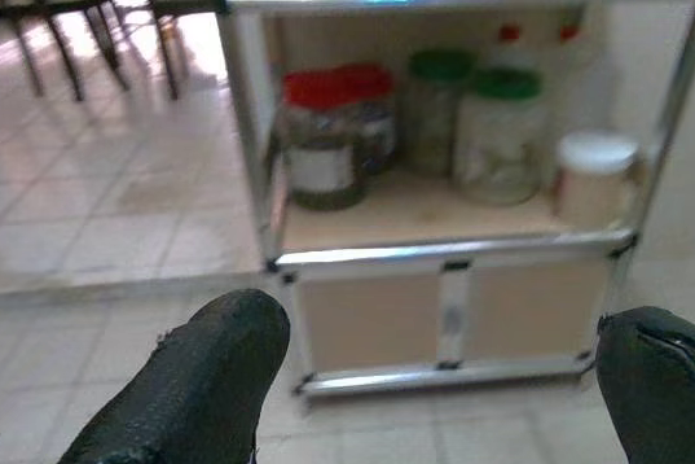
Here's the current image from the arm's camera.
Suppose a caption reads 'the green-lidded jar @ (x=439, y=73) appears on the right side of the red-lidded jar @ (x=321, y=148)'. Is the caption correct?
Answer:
yes
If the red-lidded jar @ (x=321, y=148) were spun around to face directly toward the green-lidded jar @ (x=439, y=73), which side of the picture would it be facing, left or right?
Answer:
right
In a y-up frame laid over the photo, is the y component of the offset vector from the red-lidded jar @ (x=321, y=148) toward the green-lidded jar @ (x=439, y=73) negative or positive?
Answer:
positive
